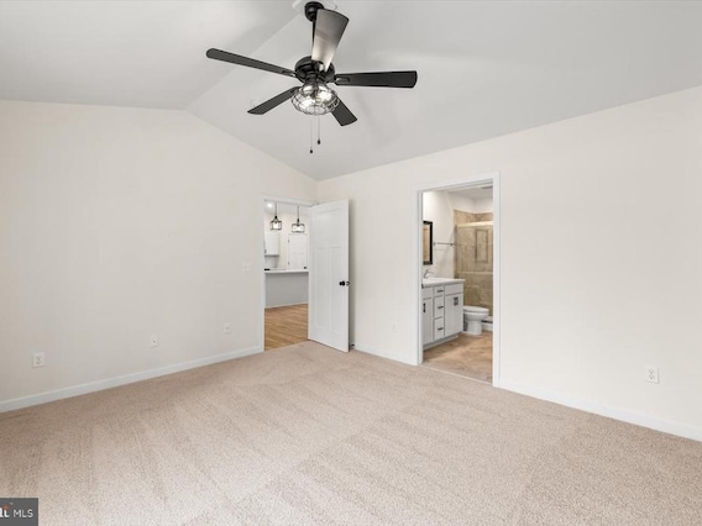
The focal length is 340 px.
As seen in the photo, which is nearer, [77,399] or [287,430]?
[287,430]

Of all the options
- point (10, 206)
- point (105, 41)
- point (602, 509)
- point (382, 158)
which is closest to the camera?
point (602, 509)

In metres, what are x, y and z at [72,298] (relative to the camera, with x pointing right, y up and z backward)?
(-2.57, -0.32, -3.10)

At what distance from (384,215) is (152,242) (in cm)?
264

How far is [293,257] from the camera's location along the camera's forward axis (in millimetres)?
8942

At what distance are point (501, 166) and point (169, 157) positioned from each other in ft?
11.3

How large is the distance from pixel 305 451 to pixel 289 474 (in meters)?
0.24

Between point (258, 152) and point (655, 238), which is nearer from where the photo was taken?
point (655, 238)

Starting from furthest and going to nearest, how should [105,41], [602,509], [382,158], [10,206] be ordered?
[382,158]
[10,206]
[105,41]
[602,509]

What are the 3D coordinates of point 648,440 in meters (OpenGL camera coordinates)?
(2.04, -1.22, -2.34)

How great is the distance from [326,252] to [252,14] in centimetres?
303

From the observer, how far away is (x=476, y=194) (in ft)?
20.9

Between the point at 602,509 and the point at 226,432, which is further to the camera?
the point at 226,432

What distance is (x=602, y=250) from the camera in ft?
8.87

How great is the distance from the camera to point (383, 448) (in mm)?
2230

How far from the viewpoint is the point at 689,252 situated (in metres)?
2.36

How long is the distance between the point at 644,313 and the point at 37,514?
3908mm

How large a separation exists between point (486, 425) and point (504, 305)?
1.16 metres

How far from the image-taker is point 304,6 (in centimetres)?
191

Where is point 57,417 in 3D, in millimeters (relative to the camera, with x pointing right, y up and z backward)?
(-2328, -1230, -2668)

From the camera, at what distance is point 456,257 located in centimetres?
633

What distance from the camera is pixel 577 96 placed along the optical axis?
2567mm

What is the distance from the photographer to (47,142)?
2962 mm
